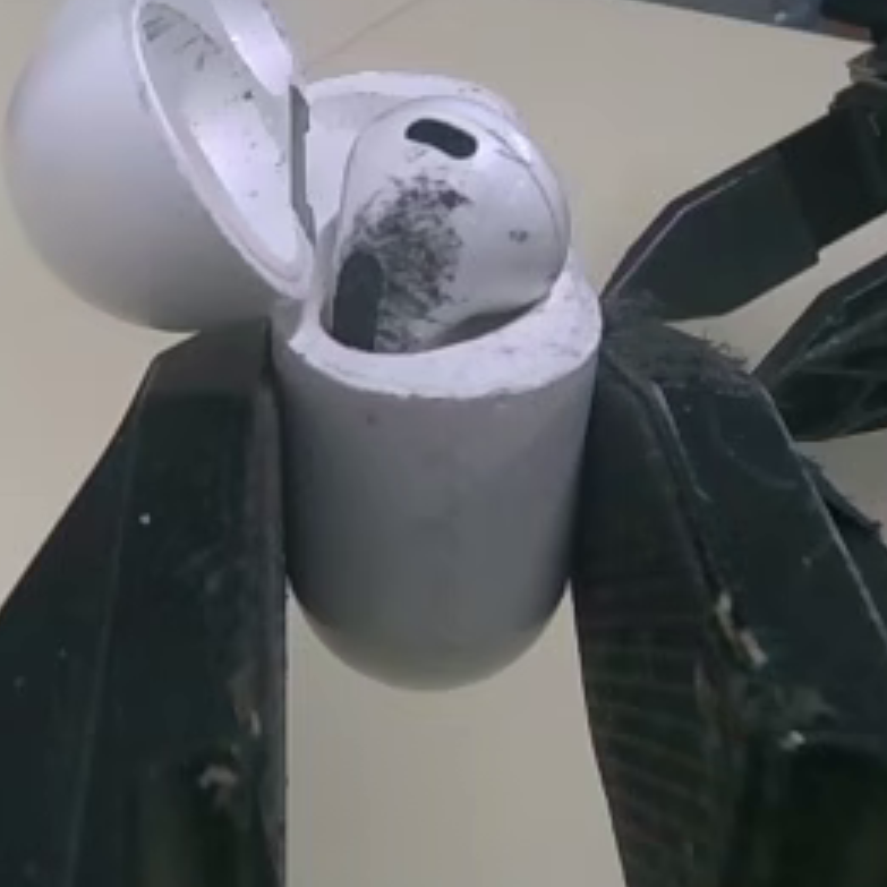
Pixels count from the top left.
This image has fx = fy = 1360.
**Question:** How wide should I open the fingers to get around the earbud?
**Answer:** roughly 14 mm

